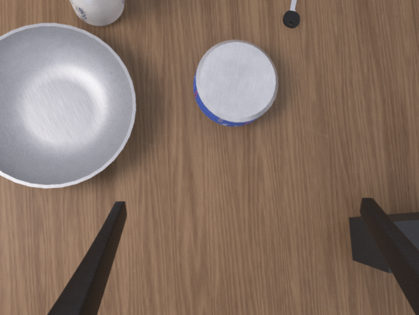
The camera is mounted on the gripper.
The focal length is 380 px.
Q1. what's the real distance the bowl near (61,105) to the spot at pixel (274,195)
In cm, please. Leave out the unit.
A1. 24.0

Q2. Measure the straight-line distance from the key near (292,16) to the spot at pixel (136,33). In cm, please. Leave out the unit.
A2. 17.3

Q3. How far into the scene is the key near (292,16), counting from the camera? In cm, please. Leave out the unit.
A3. 42.9

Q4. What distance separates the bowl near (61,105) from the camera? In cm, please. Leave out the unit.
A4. 38.5

